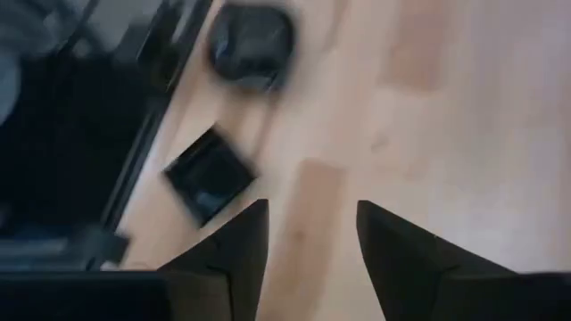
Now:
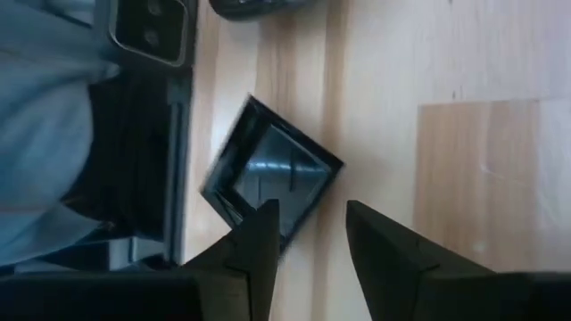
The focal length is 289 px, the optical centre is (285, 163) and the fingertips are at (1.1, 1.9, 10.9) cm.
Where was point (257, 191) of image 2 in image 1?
[199, 182]
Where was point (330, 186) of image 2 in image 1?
[245, 188]
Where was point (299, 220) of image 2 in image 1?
[221, 206]
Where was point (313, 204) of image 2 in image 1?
[232, 197]
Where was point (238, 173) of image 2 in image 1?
[190, 169]
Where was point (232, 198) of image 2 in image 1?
[183, 183]
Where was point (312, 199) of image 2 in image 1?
[233, 194]
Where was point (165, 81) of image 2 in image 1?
[147, 96]
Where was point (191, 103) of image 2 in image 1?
[164, 115]
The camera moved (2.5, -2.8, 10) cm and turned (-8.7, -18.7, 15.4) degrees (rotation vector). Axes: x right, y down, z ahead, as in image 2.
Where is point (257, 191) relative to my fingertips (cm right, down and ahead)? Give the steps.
Same point in image 1: (199, 182)
Lens distortion: small
Corrected for the turn = (199, 182) rotated by (8.7, 18.7, -15.4) degrees = (297, 147)
Shift in y = 147 - 191 = -44 px
Pixels from centre = 147 - 163 = -16 px
Depth = (focal length * move down - pixels from centre * move ahead) / shift = (289 * (-2.8) - (-16) * 10) / (-44) = (-809.2 - (-160)) / (-44) = -649.2 / (-44) = 14.8 cm
Right of the camera = (x - centre x) * depth / focal length = (257 - 285) * 14.8 / 289 = -1.4 cm
Down from the camera = (y - centre y) * depth / focal length = (191 - 163) * 14.8 / 289 = 1.4 cm
Offset = (right, down, depth) - fingertips = (-1.4, 1.4, 14.8) - (1.1, 1.9, 10.9) = (-2.5, -0.5, 3.9) cm
Between the fingers? no
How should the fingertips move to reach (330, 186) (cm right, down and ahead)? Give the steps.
Same point in image 1: (245, 188)
Lens distortion: small
Corrected for the turn = (245, 188) rotated by (8.7, 18.7, -15.4) degrees = (341, 141)
Shift in y = 141 - 186 = -45 px
Pixels from centre = 141 - 163 = -22 px
Depth = (focal length * move down - pixels from centre * move ahead) / shift = (289 * (-2.8) - (-22) * 10) / (-45) = (-809.2 - (-220)) / (-45) = -589.2 / (-45) = 13.1 cm
Right of the camera = (x - centre x) * depth / focal length = (330 - 285) * 13.1 / 289 = 2.0 cm
Down from the camera = (y - centre y) * depth / focal length = (186 - 163) * 13.1 / 289 = 1.0 cm
Offset = (right, down, depth) - fingertips = (2.0, 1.0, 13.1) - (1.1, 1.9, 10.9) = (0.9, -0.9, 2.2) cm
Between the fingers? no
